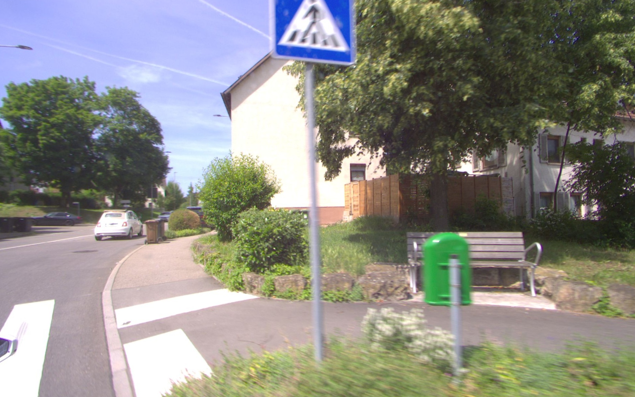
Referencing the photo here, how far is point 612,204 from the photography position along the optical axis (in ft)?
33.4

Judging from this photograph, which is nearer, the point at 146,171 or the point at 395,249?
the point at 395,249

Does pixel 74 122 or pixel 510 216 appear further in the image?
pixel 74 122

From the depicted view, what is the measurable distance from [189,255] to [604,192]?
41.1ft

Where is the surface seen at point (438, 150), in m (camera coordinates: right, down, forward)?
(2.13, -0.81, 5.98)

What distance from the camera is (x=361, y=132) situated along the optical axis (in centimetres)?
603

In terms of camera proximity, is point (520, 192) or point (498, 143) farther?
point (520, 192)

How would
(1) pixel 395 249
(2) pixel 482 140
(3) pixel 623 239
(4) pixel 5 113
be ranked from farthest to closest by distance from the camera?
(4) pixel 5 113 > (3) pixel 623 239 > (1) pixel 395 249 > (2) pixel 482 140

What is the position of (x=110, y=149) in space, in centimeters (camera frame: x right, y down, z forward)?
(-2658, -606, 4379)

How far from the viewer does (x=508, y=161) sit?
1701 cm

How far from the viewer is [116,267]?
818 centimetres

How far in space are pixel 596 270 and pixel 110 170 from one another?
47.6 m

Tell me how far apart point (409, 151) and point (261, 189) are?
4.97 meters

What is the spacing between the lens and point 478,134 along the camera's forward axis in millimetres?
7506

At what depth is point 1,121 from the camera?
43.1 meters

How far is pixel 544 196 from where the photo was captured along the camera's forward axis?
55.0 feet

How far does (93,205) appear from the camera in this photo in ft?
188

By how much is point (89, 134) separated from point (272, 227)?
167 ft

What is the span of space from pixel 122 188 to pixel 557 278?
53.3m

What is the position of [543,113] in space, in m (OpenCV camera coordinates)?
(4.66, -1.68, 7.03)

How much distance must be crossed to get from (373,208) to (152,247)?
9404 mm

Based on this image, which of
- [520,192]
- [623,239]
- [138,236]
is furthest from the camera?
[138,236]

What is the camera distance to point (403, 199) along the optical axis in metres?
13.6
